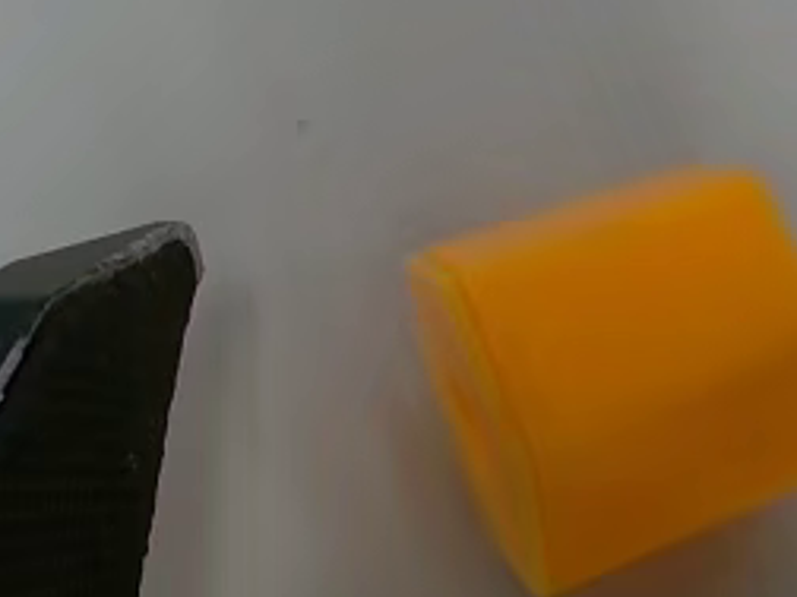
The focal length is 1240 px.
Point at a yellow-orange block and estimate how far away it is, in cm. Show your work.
Position in the image: (627, 371)
Endpoints: (577, 203), (701, 535)
Size in the image = sqrt((701 - 577)^2 + (535 - 203)^2) = 354 px
True size ≈ 2.9 cm
Depth = focal length * true size / size in the image = 1240 * 2.9 / 354 = 10.2 cm
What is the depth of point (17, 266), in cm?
9.0
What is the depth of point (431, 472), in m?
0.119
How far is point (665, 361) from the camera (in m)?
0.097
